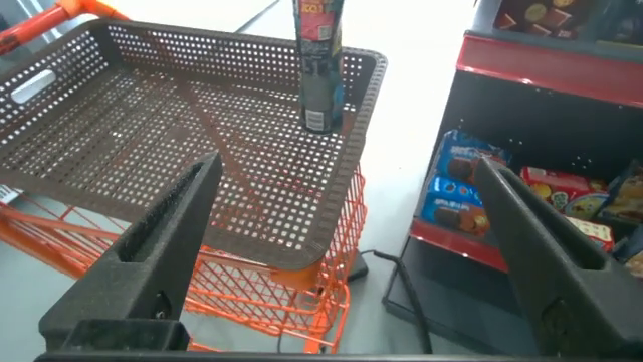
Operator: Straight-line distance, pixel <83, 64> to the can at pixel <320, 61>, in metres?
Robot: ~0.454 metres
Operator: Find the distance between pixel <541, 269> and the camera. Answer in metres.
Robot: ~0.089 metres
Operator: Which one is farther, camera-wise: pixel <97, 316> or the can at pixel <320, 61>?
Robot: The can at pixel <320, 61>
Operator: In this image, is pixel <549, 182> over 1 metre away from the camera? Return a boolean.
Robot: False
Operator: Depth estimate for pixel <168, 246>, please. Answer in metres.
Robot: ~0.086 metres
